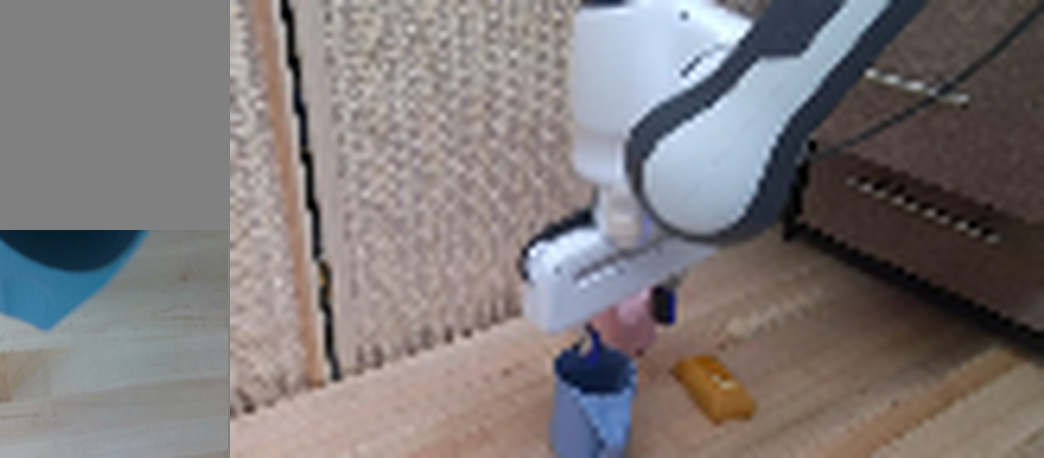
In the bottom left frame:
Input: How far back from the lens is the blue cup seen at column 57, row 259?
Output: roughly 11.6 cm
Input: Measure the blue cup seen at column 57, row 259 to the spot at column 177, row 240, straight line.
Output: roughly 12.5 cm
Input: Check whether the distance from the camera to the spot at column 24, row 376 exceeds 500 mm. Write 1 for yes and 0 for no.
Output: 0
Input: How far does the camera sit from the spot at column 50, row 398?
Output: roughly 25.7 cm
